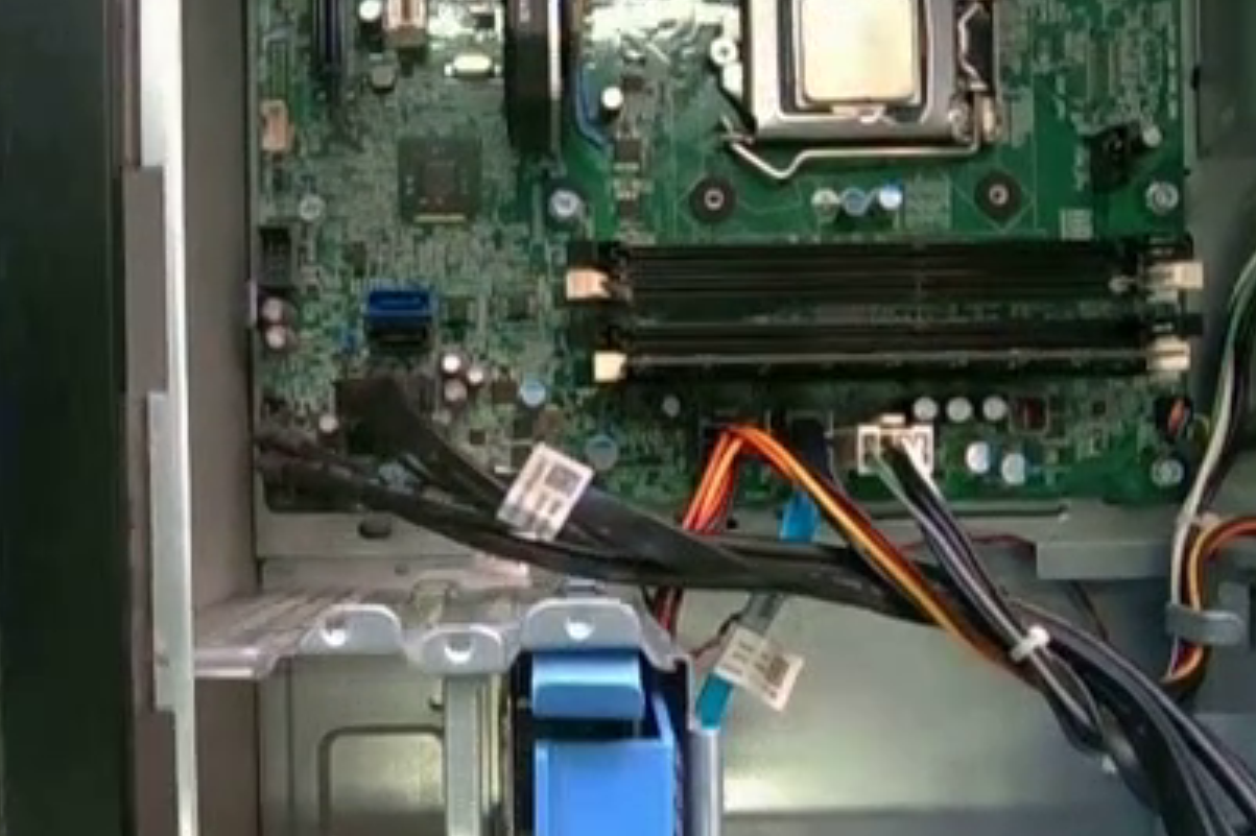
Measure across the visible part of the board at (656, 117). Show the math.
Actual size ≈ 24.3 cm
Edge pixels: (258, 117), (1182, 117)
Size in the image = 1182 - 258 = 924 px
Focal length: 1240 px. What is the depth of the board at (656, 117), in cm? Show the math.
Depth = focal length × actual size / size in the image = 1240 × 24.3 / 924 = 32.6 cm
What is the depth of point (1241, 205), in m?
0.334
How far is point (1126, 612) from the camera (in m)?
0.335
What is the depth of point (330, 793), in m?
0.339
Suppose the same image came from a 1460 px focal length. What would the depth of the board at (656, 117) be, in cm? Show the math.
Depth = focal length × actual size / size in the image = 1460 × 24.3 / 924 = 38.4 cm
